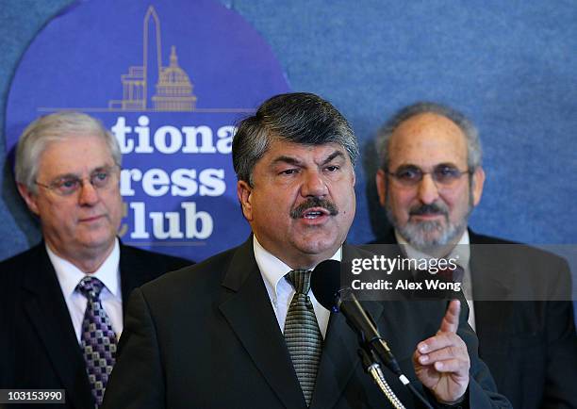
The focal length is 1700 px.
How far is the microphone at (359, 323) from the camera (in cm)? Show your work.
Edge pixels: (330, 259), (398, 376)
Physical span across the line of sight: about 29.0 cm
Span in pixels = sqrt((398 - 330)^2 + (376 - 259)^2) = 135 px
Distance from the camera = focal length * physical span / span in pixels = 1700 * 29.0 / 135 = 365.2 cm
